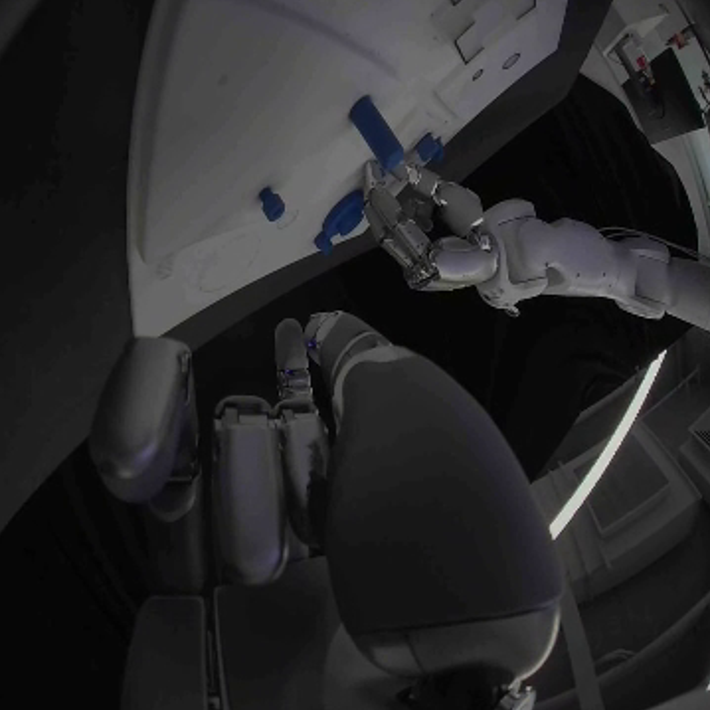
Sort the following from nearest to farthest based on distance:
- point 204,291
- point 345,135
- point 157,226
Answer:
point 157,226 → point 345,135 → point 204,291

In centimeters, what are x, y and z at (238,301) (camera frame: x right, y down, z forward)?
(-13.5, -5.2, 29.1)

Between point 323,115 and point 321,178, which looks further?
point 321,178

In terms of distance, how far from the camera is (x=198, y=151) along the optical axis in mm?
82

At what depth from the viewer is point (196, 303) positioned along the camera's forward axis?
0.656ft

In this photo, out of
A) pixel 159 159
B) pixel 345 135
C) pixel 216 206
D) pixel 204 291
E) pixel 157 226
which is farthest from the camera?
pixel 204 291

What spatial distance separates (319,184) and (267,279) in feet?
0.49

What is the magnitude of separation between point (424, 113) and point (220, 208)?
7.89 inches

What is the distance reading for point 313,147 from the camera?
14.0 centimetres

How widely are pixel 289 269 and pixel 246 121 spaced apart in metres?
0.26

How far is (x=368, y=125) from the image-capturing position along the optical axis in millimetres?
134

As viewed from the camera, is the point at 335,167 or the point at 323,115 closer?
the point at 323,115

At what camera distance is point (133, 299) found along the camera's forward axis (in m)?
0.12

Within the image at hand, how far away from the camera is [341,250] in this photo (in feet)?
1.52

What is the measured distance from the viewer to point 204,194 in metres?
0.10

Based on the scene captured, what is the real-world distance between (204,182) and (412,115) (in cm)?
19.0

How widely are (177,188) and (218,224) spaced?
43mm

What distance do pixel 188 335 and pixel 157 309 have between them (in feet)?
0.32

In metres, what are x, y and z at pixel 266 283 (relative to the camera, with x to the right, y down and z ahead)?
(-0.110, -0.073, 0.319)

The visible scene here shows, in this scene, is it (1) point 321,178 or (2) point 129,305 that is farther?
(1) point 321,178

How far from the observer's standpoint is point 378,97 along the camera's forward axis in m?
0.14

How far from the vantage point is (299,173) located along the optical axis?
15.3 centimetres

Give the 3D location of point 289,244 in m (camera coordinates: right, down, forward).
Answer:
(-0.066, -0.092, 0.262)
